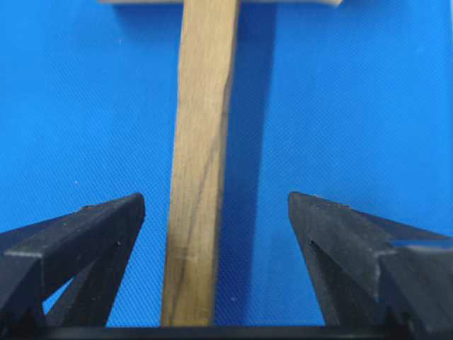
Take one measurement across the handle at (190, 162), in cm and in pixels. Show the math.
True span ~ 2.0 cm
Edges: (173, 161), (223, 164)
Apparent span = sqrt((223 - 173)**2 + (164 - 161)**2) = 50 px
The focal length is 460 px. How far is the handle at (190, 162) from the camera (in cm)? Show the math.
Depth = focal length * true span / apparent span = 460 * 2.0 / 50 = 18.4 cm
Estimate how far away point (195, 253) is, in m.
0.171
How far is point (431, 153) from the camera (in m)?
0.186
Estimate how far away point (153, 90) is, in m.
0.215
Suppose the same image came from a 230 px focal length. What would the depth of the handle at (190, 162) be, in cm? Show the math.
Depth = focal length * true span / apparent span = 230 * 2.0 / 50 = 9.2 cm
